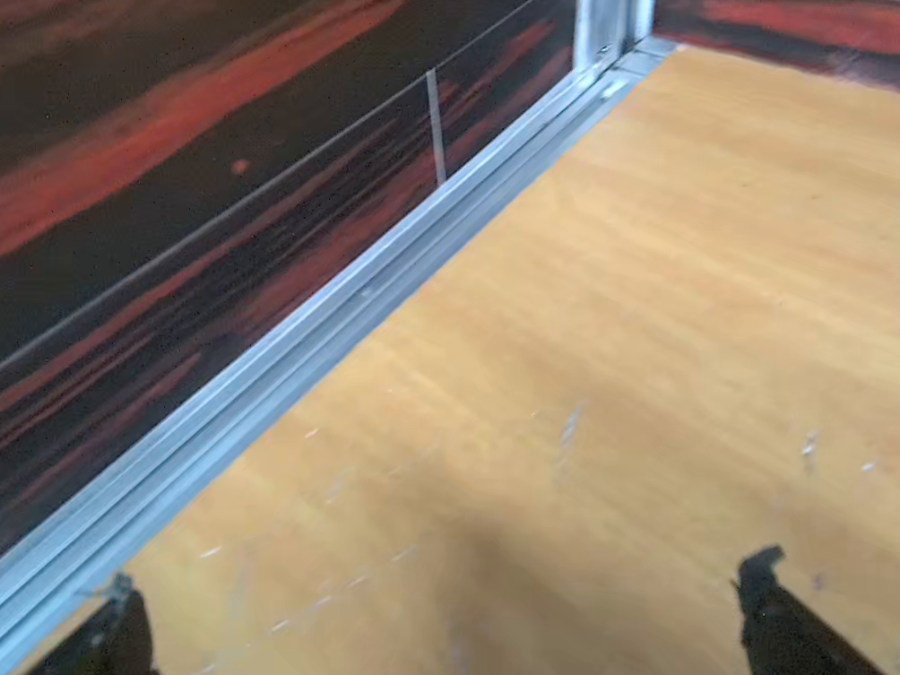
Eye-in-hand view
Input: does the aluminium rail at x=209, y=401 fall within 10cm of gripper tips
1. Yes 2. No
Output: 2
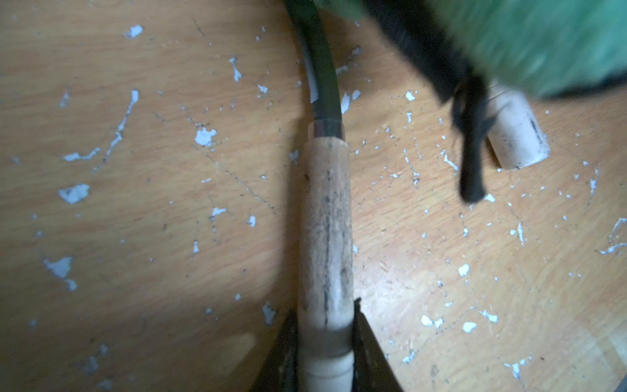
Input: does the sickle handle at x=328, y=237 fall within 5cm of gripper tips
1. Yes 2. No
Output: 1
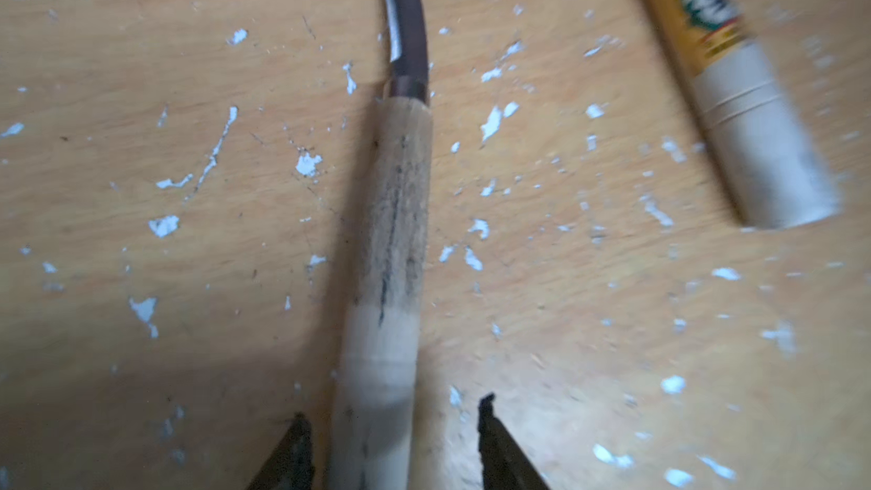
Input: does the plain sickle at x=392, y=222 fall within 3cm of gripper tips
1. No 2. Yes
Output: 1
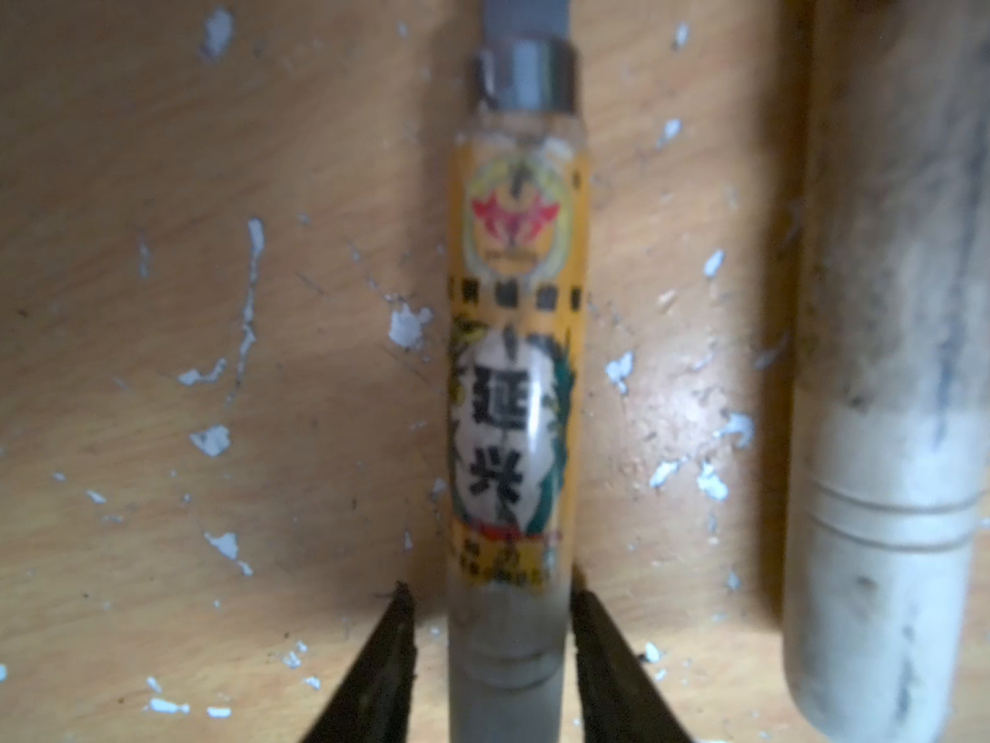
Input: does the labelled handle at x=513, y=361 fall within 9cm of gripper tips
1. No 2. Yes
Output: 2
